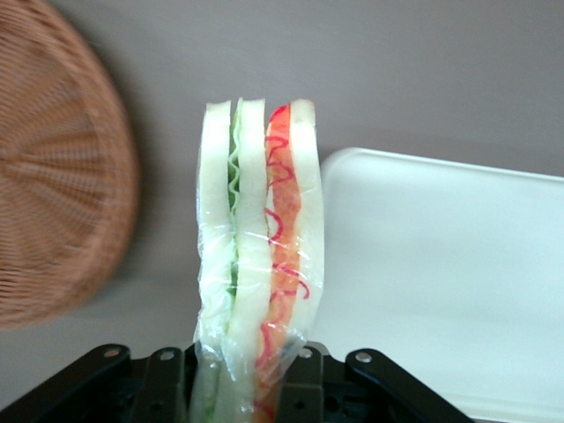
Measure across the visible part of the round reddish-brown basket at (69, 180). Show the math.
Physical size: about 22.0 cm
Edges: (69, 25), (69, 309)
Size in the image = 309 - 25 = 284 px
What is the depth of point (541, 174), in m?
0.31
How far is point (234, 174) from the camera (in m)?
0.12
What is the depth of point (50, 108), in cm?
28.3
